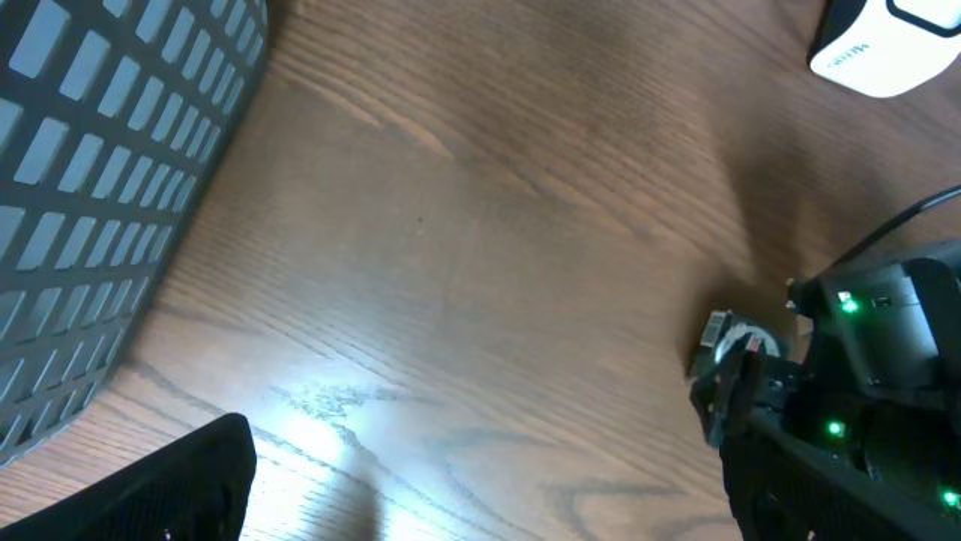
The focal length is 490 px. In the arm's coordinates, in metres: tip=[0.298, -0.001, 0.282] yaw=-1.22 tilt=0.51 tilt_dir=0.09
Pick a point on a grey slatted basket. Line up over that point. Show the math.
Grey slatted basket: at (131, 75)
Where the gripper would land: (430, 327)
Error right in the picture ≈ -0.139 m
Error up in the picture ≈ 0.122 m
Picture right, in the arm's axes = (cos(yaw), sin(yaw)) = (cos(-1.22), sin(-1.22)) = (0.344, -0.939)
Picture up, in the arm's axes = (-sin(yaw), cos(yaw)) = (0.939, 0.344)
Move = error right * picture right + error up * picture up = -0.139 * (0.344, -0.939) + 0.122 * (0.939, 0.344) = (0.067, 0.172) m
Goal = tip + move = (0.298, -0.001) + (0.067, 0.172) = (0.365, 0.171) m
Length of the move = sqrt(0.067^2 + 0.172^2) = 0.185 m
Lined up before moving (within 0.02 m)? 0.185 >= 0.02, so no
